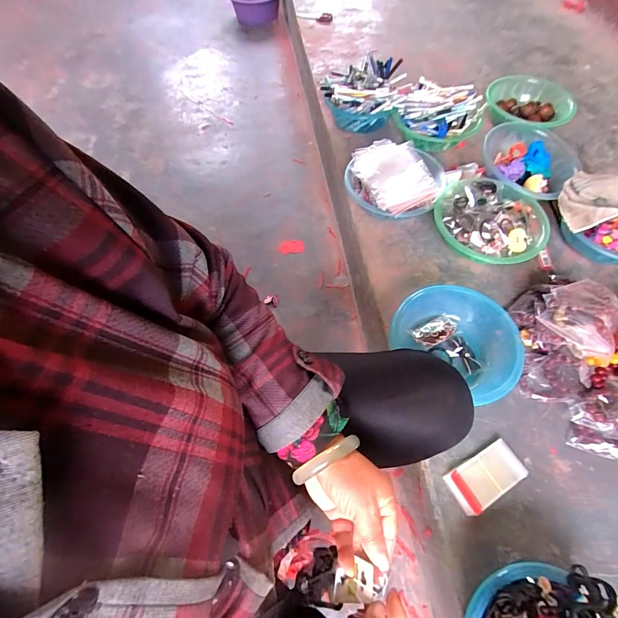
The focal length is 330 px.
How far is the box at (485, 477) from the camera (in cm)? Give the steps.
Edges: (456, 499), (517, 457)
Real span: about 12.4 cm
Apparent span = sqrt((517 - 456)^2 + (499 - 457)^2) = 74 px
Depth = focal length * real span / apparent span = 330 * 12.4 / 74 = 55.3 cm
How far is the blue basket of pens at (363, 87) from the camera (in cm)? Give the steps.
Edges: (323, 79), (404, 79)
Real span: about 23.8 cm
Apparent span = 404 - 323 = 81 px
Depth = focal length * real span / apparent span = 330 * 23.8 / 81 = 97.0 cm
